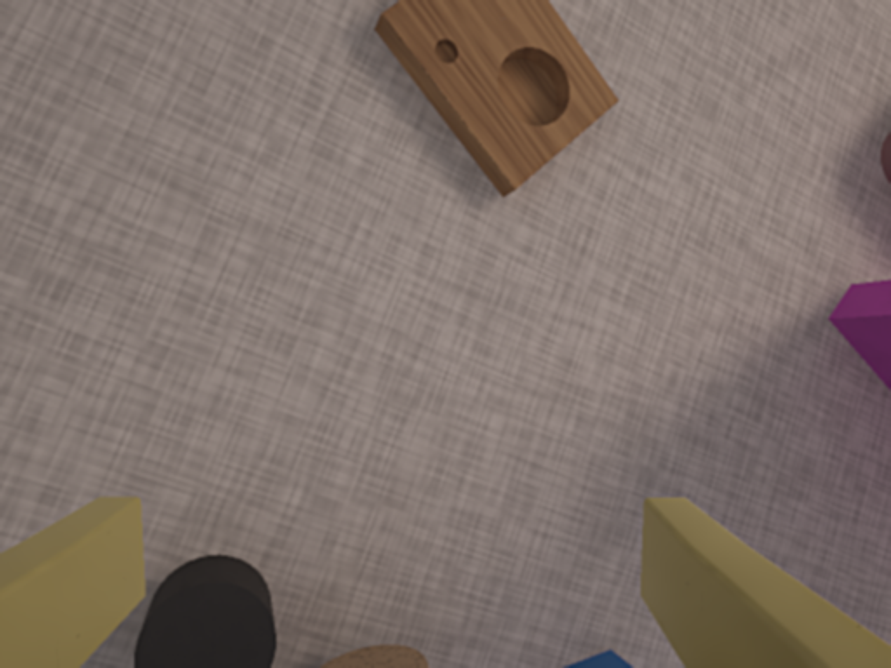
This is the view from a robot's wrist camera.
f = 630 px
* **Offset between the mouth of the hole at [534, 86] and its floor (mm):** 11
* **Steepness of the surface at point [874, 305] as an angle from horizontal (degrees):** 90
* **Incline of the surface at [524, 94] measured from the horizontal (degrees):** 0
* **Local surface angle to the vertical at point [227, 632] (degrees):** 90
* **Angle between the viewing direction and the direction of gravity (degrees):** 18
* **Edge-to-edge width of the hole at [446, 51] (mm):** 10
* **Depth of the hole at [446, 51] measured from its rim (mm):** 4
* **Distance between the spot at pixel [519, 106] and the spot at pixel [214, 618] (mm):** 224
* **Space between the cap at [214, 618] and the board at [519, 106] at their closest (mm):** 174
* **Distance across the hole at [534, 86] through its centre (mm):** 33
